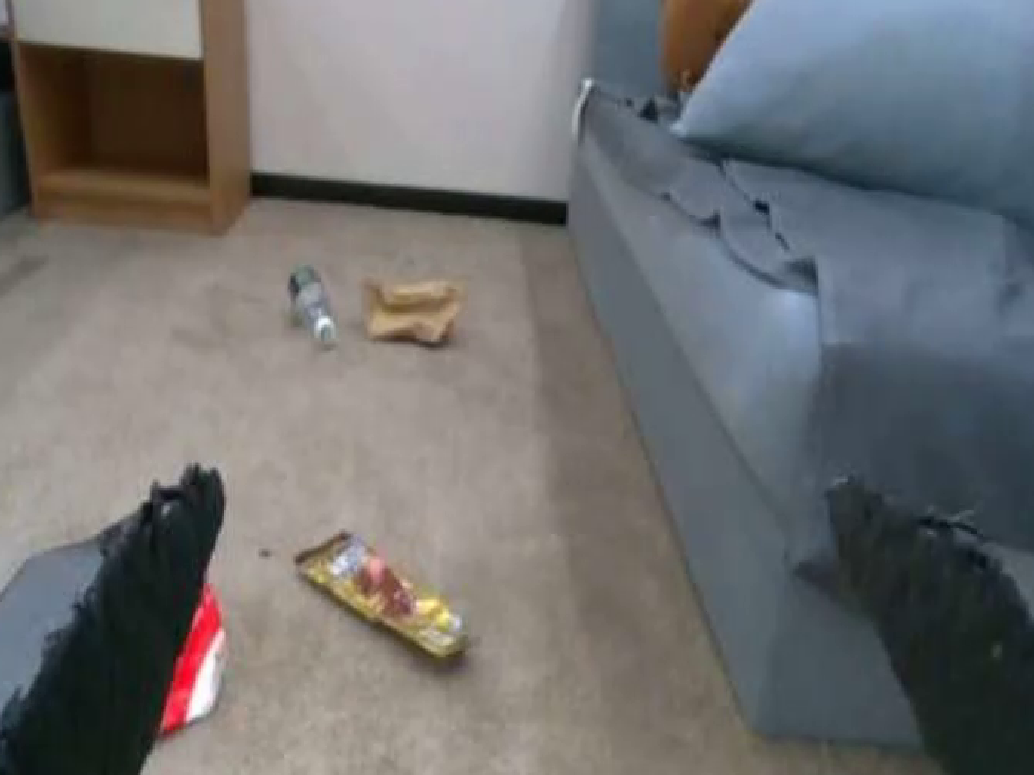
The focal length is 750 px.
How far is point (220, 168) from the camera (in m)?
1.649
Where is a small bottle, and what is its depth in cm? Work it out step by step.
Position in the image: (307, 292)
Edge pixels: (299, 269), (322, 347)
Span in the image = sqrt((322 - 299)^2 + (347 - 269)^2) = 81 px
Physical span: about 13.8 cm
Distance from the camera = focal length * physical span / span in the image = 750 * 13.8 / 81 = 127.8 cm
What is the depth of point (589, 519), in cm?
92.3
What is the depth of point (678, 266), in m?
0.778
